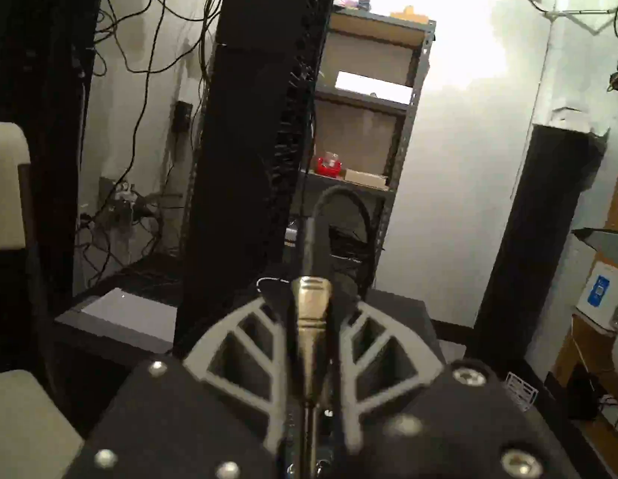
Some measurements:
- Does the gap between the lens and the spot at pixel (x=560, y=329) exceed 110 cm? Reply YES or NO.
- YES
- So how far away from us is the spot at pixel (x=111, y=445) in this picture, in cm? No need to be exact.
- 6 cm
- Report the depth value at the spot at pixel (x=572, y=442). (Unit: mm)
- 1217 mm
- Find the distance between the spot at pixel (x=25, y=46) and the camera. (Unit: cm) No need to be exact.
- 70 cm
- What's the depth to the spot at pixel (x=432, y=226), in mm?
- 1918 mm
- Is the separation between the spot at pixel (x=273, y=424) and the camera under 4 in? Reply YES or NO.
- YES
